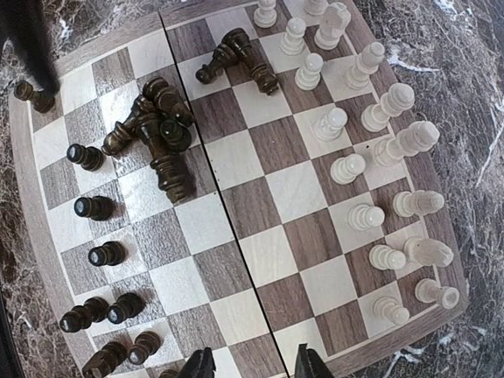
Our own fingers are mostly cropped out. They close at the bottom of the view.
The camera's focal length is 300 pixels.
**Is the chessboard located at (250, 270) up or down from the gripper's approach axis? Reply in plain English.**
To aim directly at the chessboard located at (250, 270), the end effector must shift, in its own frame, down.

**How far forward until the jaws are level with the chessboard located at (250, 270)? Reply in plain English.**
The approach-axis offset between the TCP and the chessboard is 8.1 cm.

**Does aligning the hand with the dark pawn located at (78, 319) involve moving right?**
No.

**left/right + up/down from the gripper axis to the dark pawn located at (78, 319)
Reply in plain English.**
The alignment correction needed for the dark pawn located at (78, 319) in the gripper's own frame is 9.7 cm left and 2.7 cm down.

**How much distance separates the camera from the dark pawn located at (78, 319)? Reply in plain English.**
The dark pawn located at (78, 319) lies at roughly 13.9 cm from the camera.

